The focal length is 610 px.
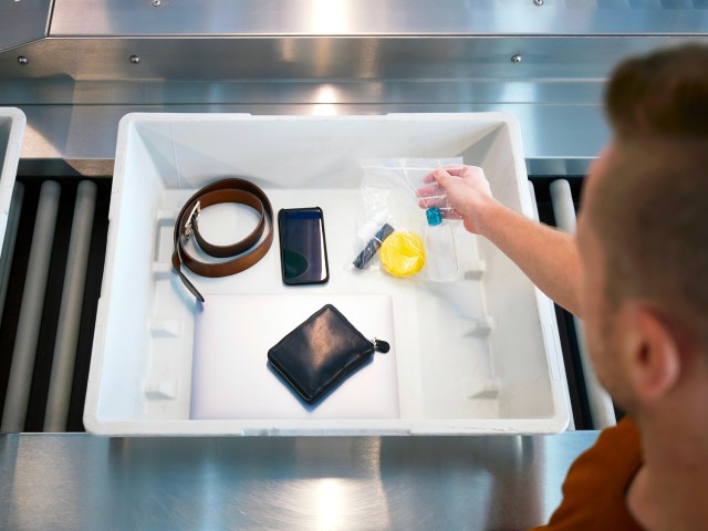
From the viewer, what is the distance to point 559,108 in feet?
3.56

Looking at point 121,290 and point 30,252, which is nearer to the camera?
point 121,290

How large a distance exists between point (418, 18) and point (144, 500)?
2.79ft

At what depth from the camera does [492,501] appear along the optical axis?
0.77 meters

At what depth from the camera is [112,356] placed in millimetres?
777

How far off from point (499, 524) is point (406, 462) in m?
0.14

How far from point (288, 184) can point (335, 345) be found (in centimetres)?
31

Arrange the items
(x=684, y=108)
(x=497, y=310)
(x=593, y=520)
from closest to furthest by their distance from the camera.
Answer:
(x=684, y=108) < (x=593, y=520) < (x=497, y=310)

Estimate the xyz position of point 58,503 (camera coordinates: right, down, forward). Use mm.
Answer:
(-370, 298, 762)

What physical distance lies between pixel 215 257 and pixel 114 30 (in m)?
0.42

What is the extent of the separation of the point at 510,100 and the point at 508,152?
210mm

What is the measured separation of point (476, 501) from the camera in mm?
772

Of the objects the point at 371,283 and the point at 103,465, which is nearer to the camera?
the point at 103,465

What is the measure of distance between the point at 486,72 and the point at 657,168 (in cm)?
82

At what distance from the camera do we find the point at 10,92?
106cm

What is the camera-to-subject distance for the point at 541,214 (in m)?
1.11

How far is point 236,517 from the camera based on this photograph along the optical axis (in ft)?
2.48

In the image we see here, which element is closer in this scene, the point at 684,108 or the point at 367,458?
the point at 684,108

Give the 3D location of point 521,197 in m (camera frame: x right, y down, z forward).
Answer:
(0.24, -0.10, 0.88)

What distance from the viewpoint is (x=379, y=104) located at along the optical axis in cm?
107

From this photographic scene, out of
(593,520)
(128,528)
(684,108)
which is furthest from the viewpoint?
(128,528)

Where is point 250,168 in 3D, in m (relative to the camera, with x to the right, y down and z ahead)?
(-0.17, -0.16, 1.00)

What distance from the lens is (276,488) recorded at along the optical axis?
0.77m
